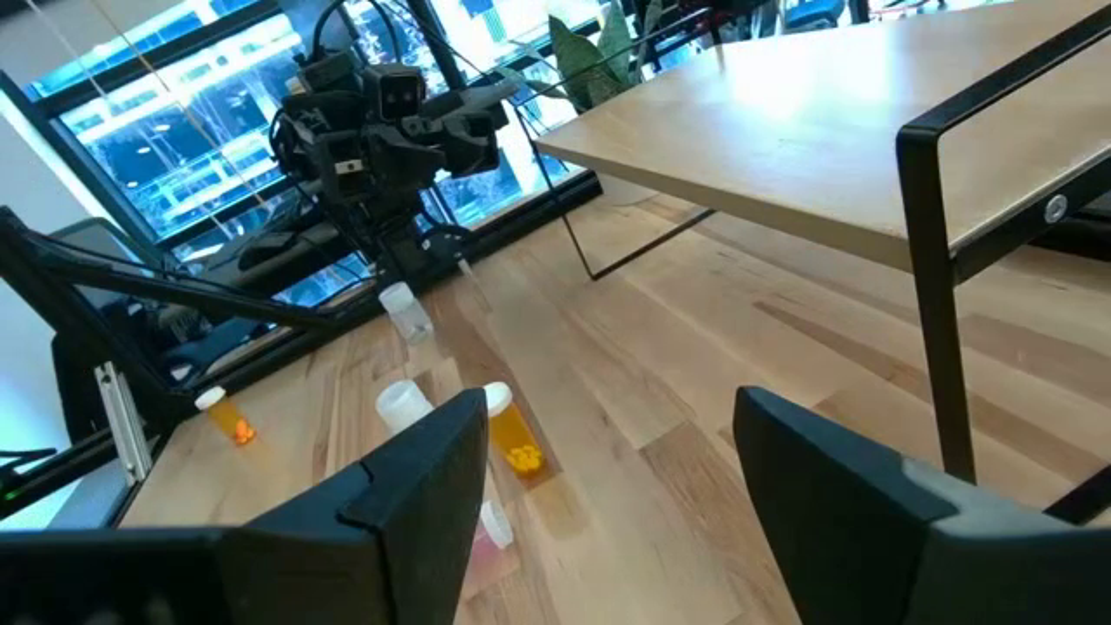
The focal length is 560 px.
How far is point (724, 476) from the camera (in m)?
0.298
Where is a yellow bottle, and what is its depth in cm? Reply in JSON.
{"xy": [511, 434], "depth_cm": 34.2}
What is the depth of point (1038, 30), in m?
0.241
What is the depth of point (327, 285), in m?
1.001
